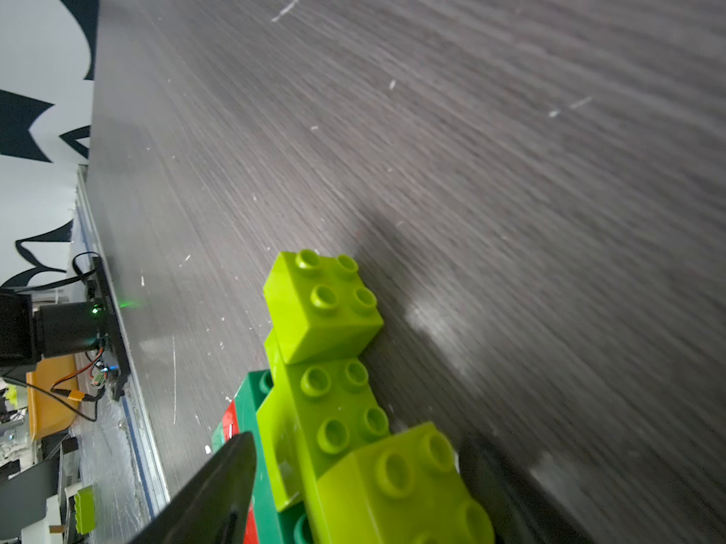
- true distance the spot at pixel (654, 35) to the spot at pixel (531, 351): 7.4 cm
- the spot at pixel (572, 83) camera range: 7.7 cm
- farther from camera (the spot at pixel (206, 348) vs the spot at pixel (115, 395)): the spot at pixel (115, 395)
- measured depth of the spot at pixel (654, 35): 6.7 cm
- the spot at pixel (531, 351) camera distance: 8.6 cm
